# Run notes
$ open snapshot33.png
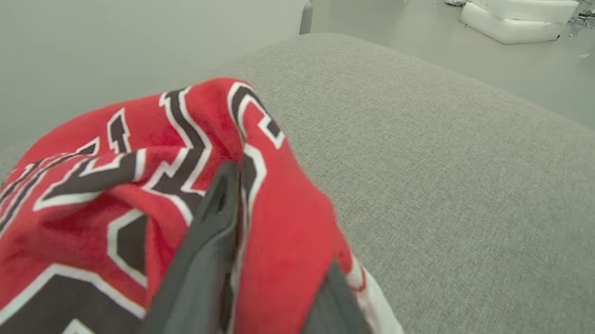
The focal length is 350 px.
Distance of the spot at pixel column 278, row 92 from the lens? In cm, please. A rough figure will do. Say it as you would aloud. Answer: thirty-seven centimetres
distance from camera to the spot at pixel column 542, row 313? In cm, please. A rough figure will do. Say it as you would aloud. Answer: twenty-three centimetres
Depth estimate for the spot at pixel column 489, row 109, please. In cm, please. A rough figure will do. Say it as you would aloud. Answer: forty-three centimetres
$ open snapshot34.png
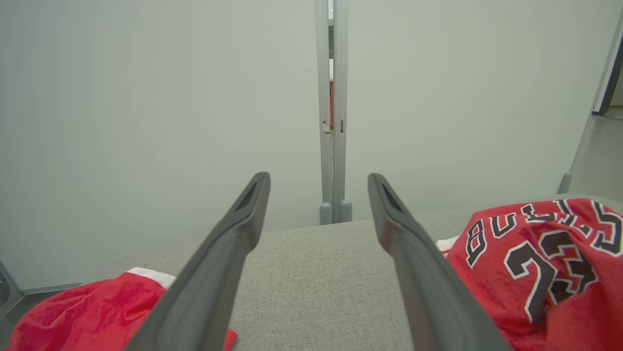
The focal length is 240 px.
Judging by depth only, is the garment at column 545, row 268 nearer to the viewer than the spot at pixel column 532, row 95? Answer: yes
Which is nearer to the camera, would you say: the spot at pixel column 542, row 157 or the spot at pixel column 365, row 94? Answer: the spot at pixel column 365, row 94
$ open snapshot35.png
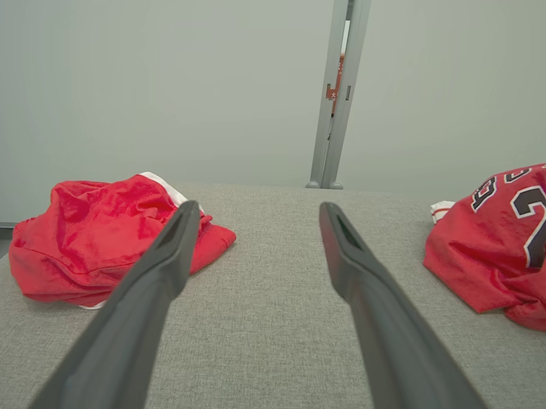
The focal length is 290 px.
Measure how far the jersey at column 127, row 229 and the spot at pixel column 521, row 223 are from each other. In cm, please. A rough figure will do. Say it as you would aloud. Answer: thirty-eight centimetres
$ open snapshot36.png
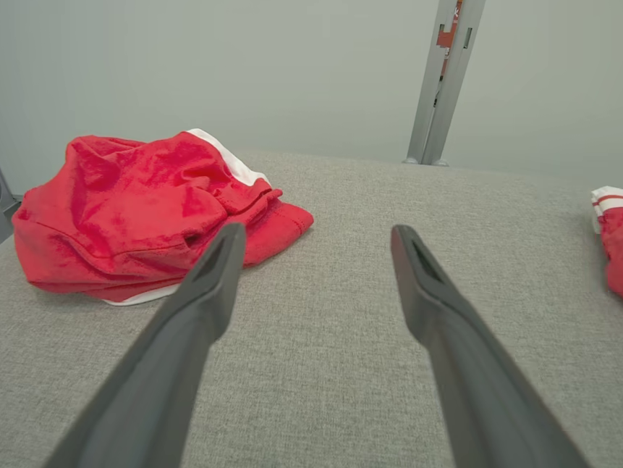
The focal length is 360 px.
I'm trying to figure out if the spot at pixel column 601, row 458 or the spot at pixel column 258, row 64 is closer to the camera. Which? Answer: the spot at pixel column 601, row 458
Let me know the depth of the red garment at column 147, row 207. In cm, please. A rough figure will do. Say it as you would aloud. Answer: twenty-five centimetres
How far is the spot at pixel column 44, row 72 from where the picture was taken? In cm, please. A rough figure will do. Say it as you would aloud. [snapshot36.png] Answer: sixty-seven centimetres
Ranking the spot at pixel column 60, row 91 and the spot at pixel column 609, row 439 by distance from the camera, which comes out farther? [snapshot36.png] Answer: the spot at pixel column 60, row 91
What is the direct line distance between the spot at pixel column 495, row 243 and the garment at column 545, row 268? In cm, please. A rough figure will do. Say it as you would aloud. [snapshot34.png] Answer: four centimetres
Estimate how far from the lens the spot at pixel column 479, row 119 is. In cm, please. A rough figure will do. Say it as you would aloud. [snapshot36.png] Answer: seventy centimetres
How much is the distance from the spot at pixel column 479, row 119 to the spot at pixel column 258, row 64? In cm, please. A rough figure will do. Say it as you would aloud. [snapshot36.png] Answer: forty-five centimetres
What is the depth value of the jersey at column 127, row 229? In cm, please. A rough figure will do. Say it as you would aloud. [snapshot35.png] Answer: twenty-nine centimetres
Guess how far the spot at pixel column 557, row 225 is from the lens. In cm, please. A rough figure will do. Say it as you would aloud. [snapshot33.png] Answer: thirty centimetres
